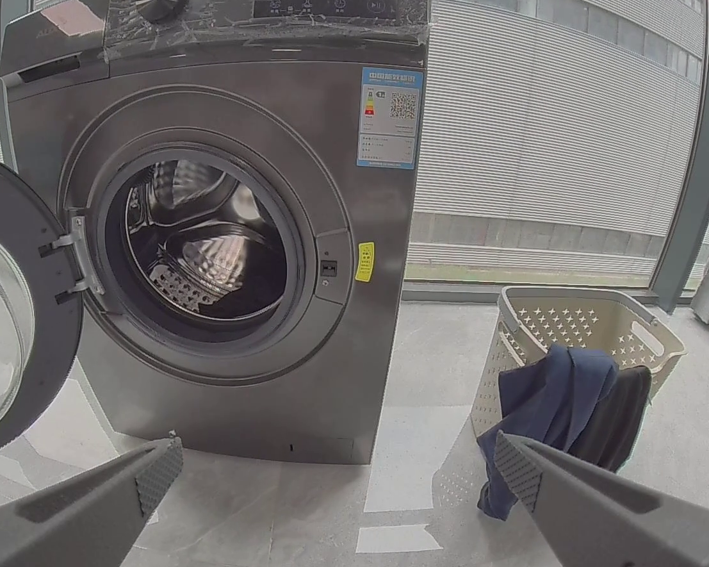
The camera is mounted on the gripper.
The drum at (206, 250) and the surface at (305, 280) sit about fourteen inches from each other.
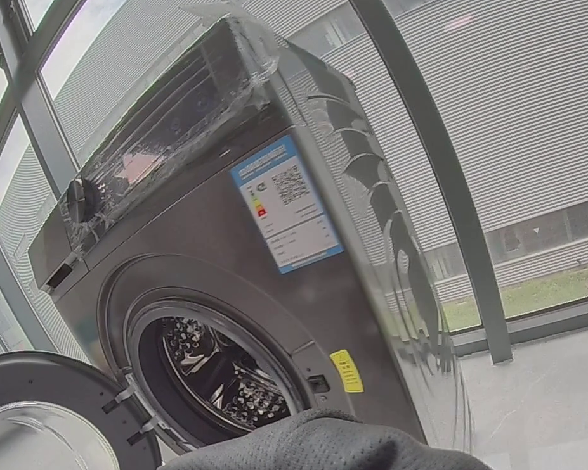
The surface at (254, 301) and the surface at (78, 445) sit about seventeen inches from each other.
